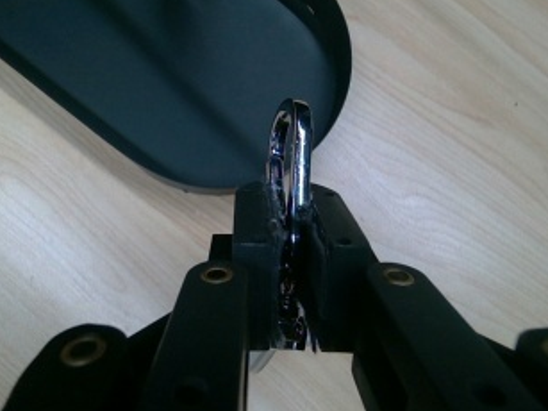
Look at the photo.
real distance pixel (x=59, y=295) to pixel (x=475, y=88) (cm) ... 29.4
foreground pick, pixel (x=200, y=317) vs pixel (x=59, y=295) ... pixel (x=200, y=317)
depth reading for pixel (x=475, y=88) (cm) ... 26.5
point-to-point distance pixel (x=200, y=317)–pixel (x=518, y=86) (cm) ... 29.0
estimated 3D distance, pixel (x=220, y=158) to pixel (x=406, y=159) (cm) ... 11.8
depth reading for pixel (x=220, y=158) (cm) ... 23.6
